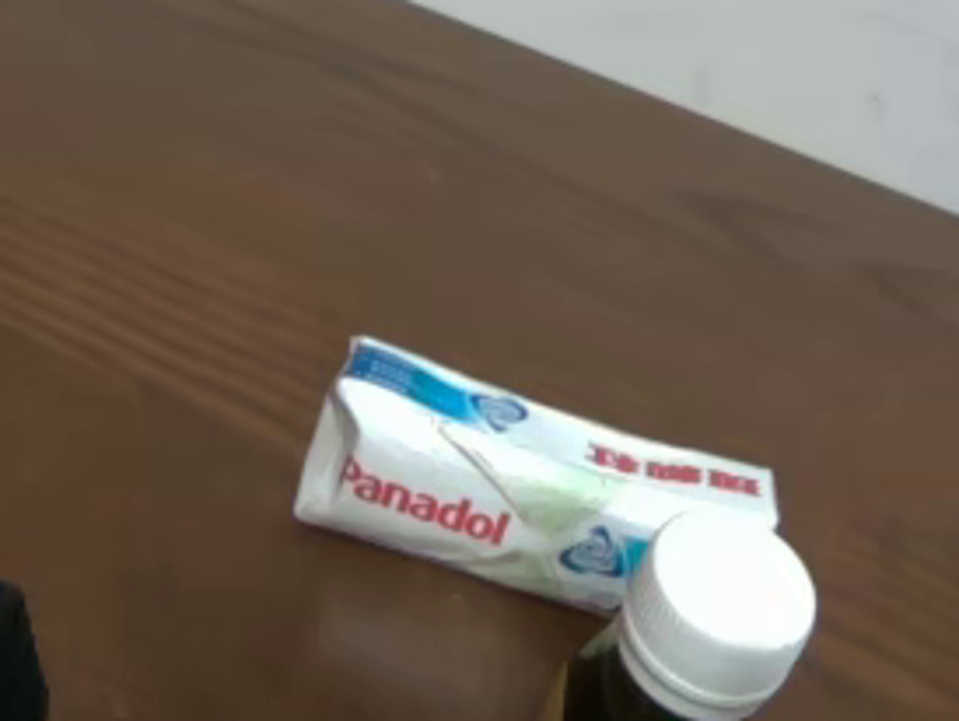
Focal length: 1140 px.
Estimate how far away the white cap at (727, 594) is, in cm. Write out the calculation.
Actual span ~ 3.4 cm
Edge pixels: (671, 707), (762, 525)
Apparent span = sqrt((762 - 671)**2 + (707 - 525)**2) = 203 px
Depth = focal length * actual span / apparent span = 1140 * 3.4 / 203 = 19.1 cm
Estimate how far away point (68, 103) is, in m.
0.46
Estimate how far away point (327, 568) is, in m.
0.31
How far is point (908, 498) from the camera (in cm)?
40.2
